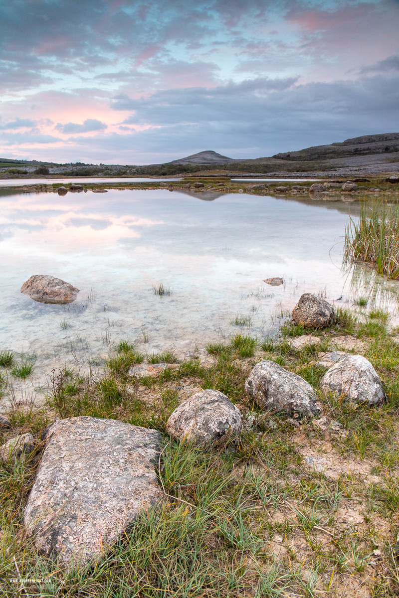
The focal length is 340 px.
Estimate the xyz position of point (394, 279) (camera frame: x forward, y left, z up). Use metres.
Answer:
(7.70, -4.37, 0.43)

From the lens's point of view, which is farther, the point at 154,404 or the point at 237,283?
the point at 237,283

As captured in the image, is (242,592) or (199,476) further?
(199,476)

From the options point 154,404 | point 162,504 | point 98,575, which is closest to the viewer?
point 98,575

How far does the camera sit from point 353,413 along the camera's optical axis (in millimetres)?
3158

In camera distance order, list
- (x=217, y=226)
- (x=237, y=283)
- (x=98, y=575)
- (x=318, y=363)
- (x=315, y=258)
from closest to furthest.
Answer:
1. (x=98, y=575)
2. (x=318, y=363)
3. (x=237, y=283)
4. (x=315, y=258)
5. (x=217, y=226)

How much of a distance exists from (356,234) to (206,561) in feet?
30.7

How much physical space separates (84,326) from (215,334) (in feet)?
6.77

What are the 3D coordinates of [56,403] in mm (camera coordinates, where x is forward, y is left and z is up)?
(3311, 1380, -1010)

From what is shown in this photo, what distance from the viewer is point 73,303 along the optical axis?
6.38m

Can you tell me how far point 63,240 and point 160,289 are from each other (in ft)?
23.6

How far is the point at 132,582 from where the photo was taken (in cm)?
168

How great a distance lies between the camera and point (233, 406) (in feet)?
9.51

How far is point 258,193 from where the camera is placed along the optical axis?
113 ft

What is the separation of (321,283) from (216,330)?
11.4ft

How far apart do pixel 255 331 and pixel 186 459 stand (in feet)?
10.1

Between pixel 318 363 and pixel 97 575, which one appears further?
pixel 318 363

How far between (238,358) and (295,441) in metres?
1.57

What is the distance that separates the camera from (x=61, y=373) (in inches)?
145

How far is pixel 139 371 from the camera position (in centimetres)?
408

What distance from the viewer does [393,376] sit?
12.2ft

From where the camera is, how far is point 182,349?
4.64 meters

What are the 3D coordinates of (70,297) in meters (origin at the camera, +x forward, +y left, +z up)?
(6.53, 2.45, 0.02)
